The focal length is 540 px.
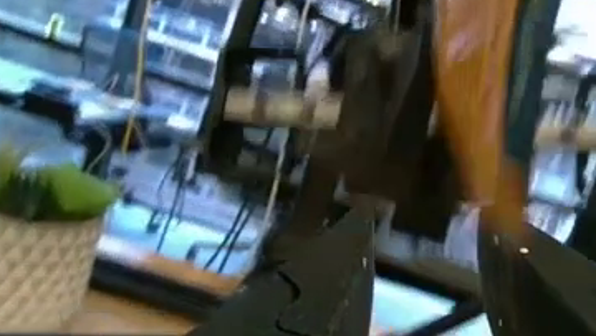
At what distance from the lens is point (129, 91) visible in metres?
3.325

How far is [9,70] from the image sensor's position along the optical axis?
2.346 meters

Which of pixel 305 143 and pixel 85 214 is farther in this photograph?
pixel 85 214

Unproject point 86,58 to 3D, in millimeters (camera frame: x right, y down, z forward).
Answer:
(-1246, -660, 3401)

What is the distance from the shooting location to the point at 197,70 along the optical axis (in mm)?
3564

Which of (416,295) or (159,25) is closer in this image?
(416,295)

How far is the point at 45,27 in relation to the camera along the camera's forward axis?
366.6 cm

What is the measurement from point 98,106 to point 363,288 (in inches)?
89.74

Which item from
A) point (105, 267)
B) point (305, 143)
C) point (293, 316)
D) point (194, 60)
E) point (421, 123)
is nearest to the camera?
point (293, 316)

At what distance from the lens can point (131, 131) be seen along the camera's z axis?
7.785 ft

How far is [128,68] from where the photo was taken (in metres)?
3.344

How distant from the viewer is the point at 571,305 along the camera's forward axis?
6.4cm

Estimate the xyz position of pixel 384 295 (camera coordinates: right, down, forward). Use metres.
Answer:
(0.171, 0.248, 1.042)

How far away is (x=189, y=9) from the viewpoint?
3.515 metres

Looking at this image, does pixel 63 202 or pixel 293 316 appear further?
pixel 63 202

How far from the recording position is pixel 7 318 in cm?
59.1

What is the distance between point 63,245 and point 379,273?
0.608 m

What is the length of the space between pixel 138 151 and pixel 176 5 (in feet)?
4.619

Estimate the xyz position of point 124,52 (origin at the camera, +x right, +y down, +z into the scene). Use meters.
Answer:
(-1.015, -0.696, 3.352)

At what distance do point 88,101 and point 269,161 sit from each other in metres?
2.096

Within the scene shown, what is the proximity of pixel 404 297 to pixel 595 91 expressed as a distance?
2.922ft

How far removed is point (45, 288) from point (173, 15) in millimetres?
3178

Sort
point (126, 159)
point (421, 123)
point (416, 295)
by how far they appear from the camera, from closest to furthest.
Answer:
point (421, 123) → point (416, 295) → point (126, 159)
